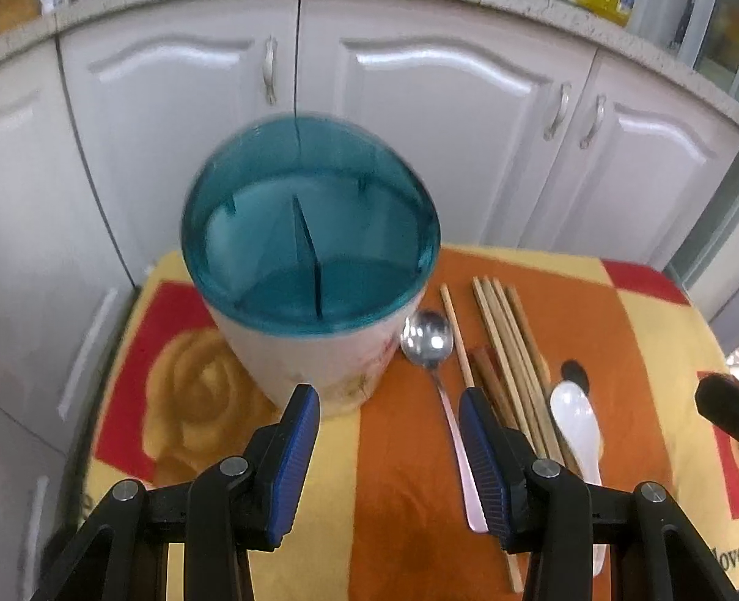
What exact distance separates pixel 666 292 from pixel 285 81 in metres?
0.59

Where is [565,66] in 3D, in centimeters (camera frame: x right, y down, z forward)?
(29.2, -35.9, 43.2)

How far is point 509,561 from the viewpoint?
17.2cm

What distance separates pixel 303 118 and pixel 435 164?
450 mm

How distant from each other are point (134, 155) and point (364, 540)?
0.71 metres

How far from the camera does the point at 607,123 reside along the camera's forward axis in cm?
49.2

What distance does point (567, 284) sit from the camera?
33.4 centimetres

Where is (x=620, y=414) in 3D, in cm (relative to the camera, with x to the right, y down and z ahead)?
(20.2, 9.2, 24.4)

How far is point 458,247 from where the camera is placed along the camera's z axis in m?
0.35

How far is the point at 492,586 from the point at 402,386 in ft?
0.48

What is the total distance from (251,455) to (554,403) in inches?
8.47

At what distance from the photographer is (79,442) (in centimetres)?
58.7

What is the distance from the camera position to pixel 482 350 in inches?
10.51

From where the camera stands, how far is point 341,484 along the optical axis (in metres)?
0.20

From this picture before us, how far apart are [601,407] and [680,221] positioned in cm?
69.5

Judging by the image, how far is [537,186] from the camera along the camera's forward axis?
610 millimetres

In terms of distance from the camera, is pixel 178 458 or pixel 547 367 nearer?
pixel 178 458

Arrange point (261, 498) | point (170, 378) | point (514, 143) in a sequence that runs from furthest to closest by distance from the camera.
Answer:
1. point (514, 143)
2. point (170, 378)
3. point (261, 498)

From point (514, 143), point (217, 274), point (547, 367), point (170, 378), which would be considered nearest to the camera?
point (217, 274)

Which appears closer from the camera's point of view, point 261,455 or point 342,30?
point 261,455

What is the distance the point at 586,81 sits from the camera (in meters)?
0.45

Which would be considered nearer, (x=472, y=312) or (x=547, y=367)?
(x=547, y=367)

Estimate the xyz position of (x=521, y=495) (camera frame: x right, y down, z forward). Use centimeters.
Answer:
(3.3, 4.3, 6.9)
